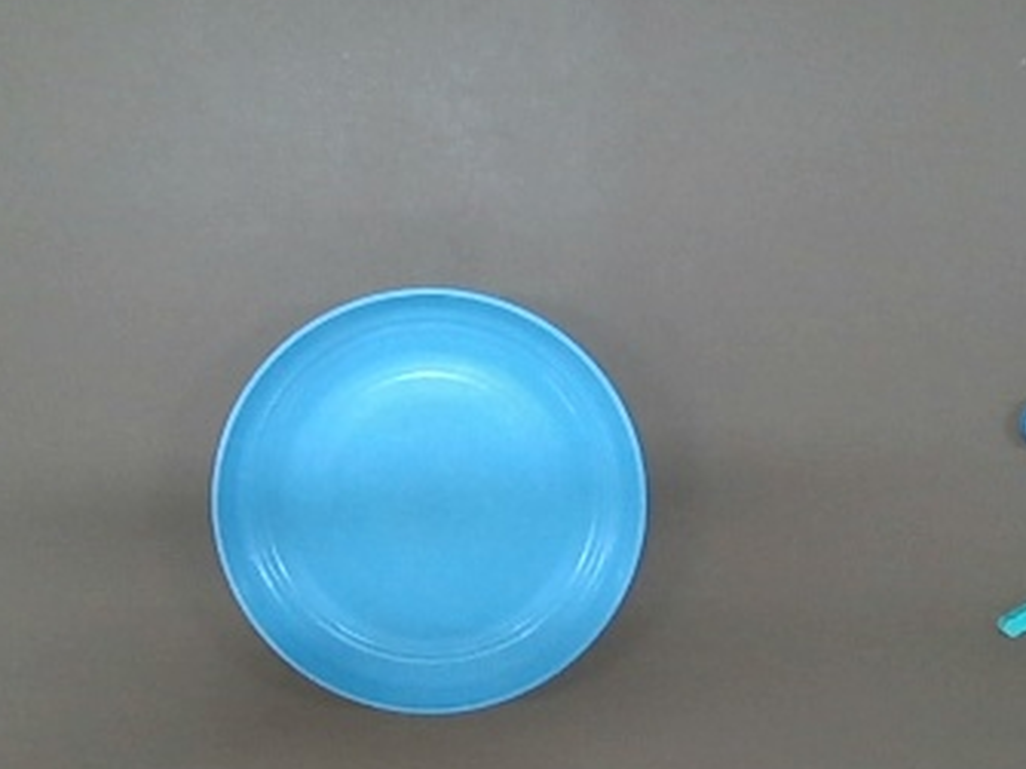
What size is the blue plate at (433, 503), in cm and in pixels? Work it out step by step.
True span ≈ 19.8 cm
Opposite edges: (212, 502), (647, 502)
Span in the image = 647 - 212 = 435 px
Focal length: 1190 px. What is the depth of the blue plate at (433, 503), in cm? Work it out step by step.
Distance = focal length × true span / span in the image = 1190 × 19.8 / 435 = 54.2 cm
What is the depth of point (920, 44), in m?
0.538
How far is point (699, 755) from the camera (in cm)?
59.1
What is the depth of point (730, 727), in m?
0.589
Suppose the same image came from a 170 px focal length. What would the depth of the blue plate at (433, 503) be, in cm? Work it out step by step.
Distance = focal length × true span / span in the image = 170 × 19.8 / 435 = 7.7 cm
